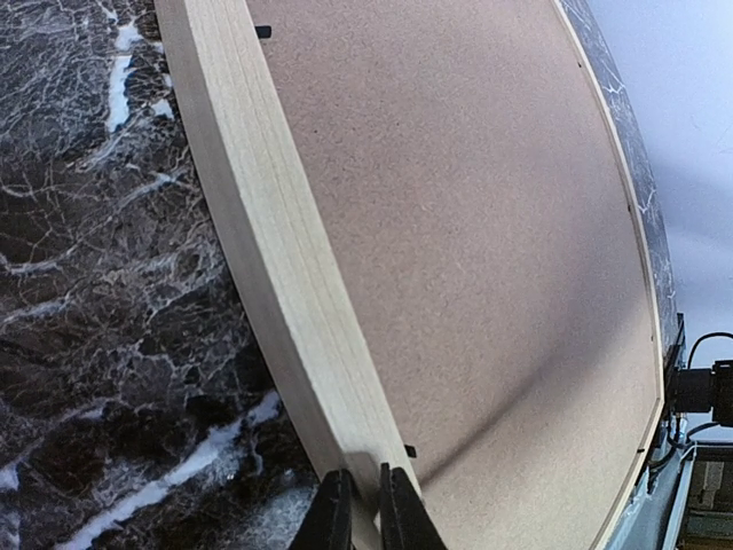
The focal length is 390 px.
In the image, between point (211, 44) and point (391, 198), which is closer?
point (211, 44)

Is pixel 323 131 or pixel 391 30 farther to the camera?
pixel 391 30

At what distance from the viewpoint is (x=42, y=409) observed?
0.231 ft

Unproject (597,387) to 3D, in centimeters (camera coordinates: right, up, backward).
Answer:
(14.5, -6.7, -20.0)

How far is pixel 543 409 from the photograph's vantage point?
0.522ft

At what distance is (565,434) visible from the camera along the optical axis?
171 millimetres

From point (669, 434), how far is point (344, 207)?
1.889ft

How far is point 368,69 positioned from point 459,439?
13.1 cm

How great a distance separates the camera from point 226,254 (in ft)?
0.330

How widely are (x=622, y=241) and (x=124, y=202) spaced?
1.028 feet

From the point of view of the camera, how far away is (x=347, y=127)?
0.112m

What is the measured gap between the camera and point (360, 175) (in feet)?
0.372

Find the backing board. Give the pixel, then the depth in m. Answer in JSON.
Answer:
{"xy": [457, 229], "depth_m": 0.135}

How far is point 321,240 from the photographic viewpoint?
92mm

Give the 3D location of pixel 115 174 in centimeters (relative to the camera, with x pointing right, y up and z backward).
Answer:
(-6.3, 2.7, -8.8)

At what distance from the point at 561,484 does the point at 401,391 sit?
131 mm

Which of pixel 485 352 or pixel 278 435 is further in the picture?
pixel 485 352

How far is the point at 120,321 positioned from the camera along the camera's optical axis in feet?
0.281
